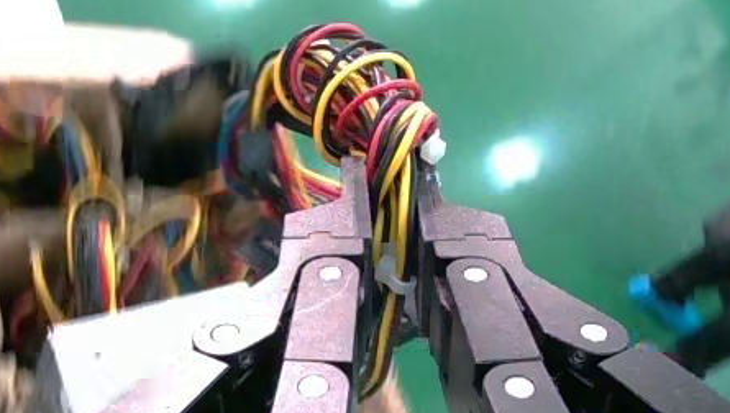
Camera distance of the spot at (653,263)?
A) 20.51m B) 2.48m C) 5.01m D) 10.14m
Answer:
B
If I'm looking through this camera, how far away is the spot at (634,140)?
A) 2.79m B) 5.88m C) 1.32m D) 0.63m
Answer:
A
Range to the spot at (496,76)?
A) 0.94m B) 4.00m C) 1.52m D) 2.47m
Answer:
D
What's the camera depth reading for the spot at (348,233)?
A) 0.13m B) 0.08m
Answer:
A
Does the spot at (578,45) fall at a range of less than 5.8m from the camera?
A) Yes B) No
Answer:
A
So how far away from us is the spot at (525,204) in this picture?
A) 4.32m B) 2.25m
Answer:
B
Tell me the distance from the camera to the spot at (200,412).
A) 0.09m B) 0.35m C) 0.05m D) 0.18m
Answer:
A
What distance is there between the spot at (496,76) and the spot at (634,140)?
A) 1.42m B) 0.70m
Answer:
B
